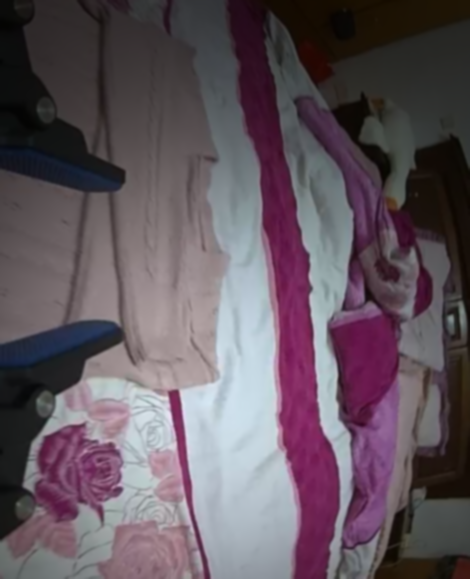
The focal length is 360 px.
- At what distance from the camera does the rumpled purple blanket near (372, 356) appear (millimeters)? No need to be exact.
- 756 millimetres.
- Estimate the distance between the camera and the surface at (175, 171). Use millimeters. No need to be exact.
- 421 millimetres.
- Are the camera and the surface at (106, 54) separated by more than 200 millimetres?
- Yes.
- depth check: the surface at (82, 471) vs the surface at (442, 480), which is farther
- The surface at (442, 480).
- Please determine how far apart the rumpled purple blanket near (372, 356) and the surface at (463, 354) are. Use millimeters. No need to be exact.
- 1279 millimetres.
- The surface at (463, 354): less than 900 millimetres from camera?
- No.
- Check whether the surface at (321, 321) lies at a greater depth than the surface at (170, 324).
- Yes.
